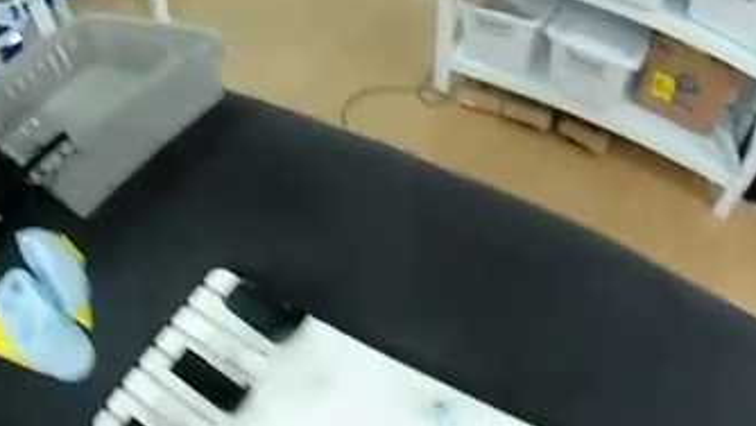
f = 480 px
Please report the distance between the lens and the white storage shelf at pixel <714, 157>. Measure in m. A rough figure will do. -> 1.27 m
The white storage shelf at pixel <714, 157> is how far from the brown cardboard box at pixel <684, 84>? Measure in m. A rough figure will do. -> 0.26 m
